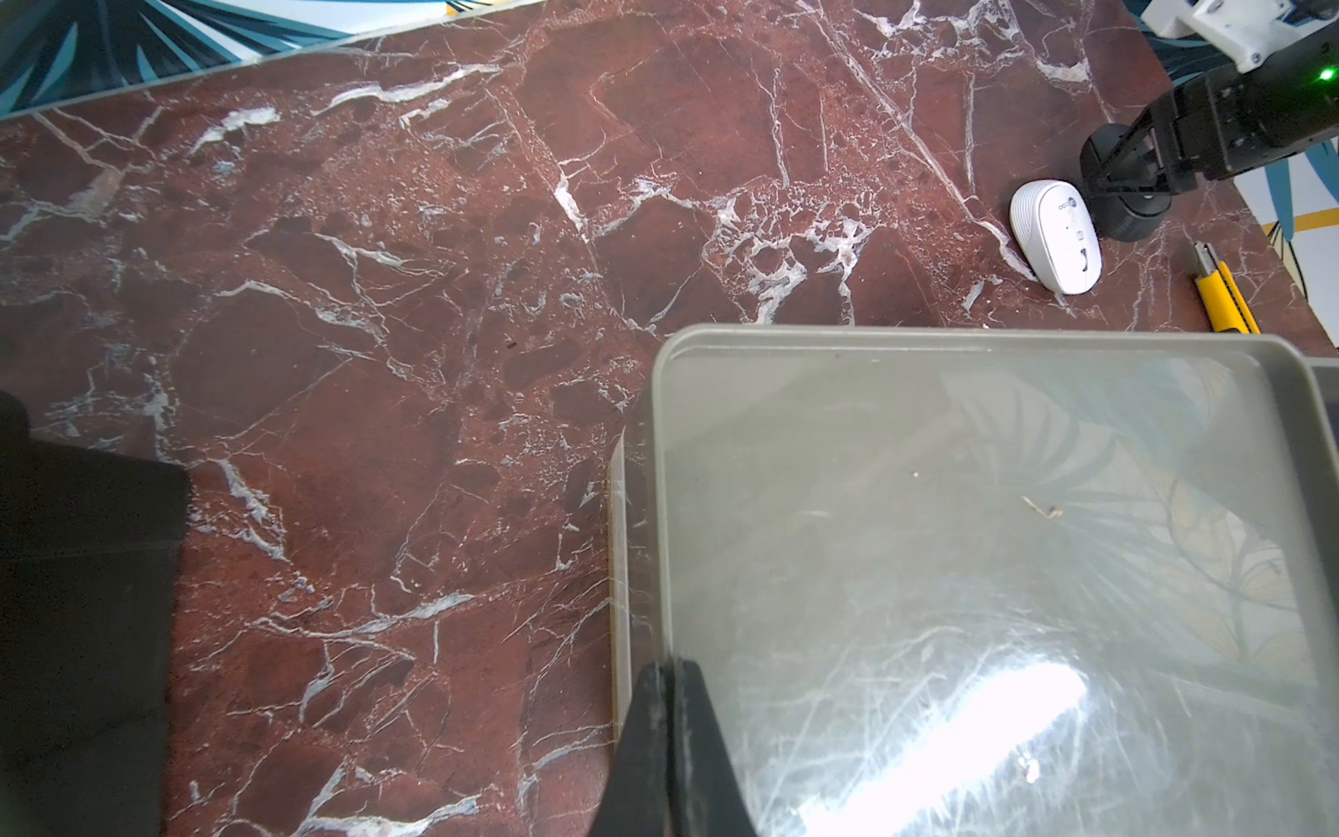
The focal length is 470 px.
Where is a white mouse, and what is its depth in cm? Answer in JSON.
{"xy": [1048, 213], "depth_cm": 38.8}
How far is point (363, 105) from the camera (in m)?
0.331
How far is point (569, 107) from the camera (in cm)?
36.0
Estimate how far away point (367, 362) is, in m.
0.299
